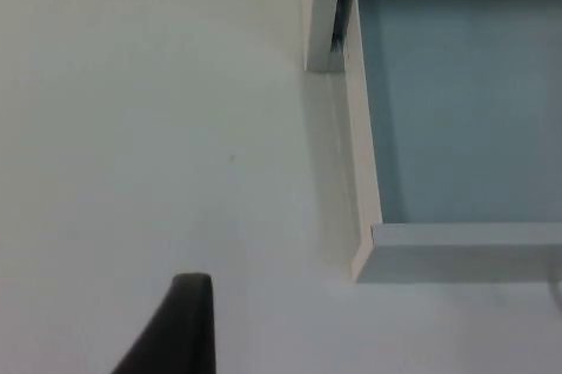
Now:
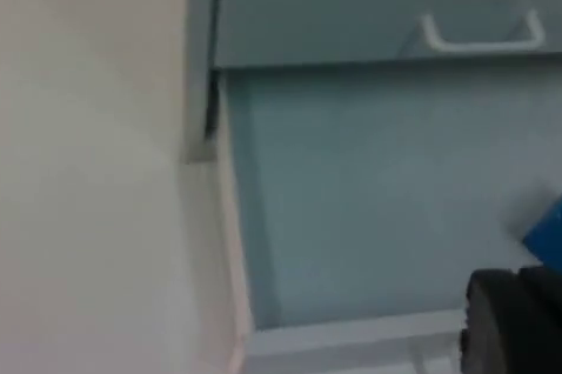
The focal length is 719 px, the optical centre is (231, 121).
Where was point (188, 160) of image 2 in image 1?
[313, 68]
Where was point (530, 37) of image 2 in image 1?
out of view
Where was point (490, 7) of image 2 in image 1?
out of view
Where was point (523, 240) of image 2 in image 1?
out of view
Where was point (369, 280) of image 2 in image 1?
[500, 195]
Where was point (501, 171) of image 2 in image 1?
out of view
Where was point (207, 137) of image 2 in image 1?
[333, 45]
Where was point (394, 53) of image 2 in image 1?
out of view
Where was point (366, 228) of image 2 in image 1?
[498, 144]
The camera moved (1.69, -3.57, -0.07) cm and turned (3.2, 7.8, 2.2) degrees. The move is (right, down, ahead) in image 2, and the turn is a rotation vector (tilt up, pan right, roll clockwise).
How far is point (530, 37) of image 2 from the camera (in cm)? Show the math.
Same point in image 1: out of view, so can't triangulate
Depth by eye ≈ 43.8 cm
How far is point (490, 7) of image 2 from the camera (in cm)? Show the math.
Same point in image 1: out of view, so can't triangulate
Depth by eye ≈ 42.2 cm
